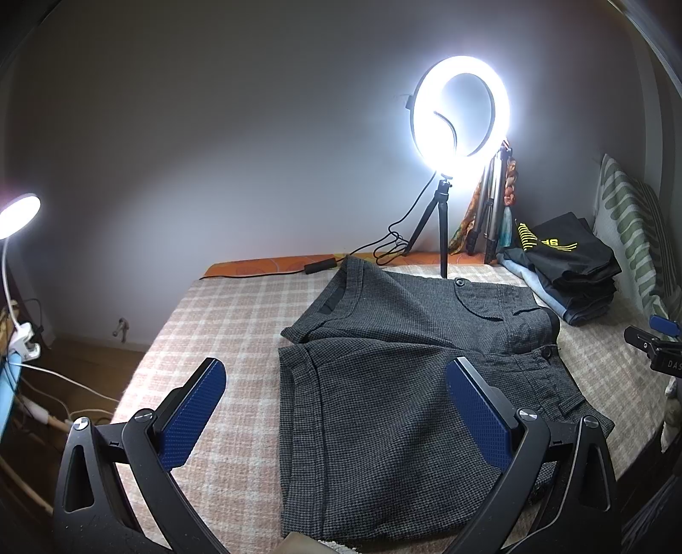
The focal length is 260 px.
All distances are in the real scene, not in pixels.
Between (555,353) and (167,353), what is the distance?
1.928ft

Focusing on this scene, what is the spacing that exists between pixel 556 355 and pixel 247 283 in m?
0.566

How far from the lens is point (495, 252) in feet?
1.927

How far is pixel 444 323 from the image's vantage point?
1.147 feet

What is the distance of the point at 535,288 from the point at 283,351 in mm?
514

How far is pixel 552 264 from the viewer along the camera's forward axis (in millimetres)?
382

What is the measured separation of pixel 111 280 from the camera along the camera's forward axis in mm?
633

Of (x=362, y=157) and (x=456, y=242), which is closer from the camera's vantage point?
(x=362, y=157)

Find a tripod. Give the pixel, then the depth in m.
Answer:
(443, 220), 0.507 m

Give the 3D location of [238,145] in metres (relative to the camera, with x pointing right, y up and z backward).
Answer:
(-0.212, 0.295, -0.488)

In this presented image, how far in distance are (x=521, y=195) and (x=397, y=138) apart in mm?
386

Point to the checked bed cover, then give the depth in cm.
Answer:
[222,323], 40.5 cm

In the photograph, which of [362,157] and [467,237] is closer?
[362,157]

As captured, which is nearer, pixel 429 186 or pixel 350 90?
pixel 350 90

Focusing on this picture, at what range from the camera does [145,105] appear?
40.5 centimetres

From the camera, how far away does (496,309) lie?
38.8cm

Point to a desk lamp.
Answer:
(16, 212)

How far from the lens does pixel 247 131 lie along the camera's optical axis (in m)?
0.473

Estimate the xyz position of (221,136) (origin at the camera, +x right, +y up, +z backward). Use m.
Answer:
(-0.251, 0.318, -0.473)

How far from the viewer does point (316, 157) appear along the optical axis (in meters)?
0.512
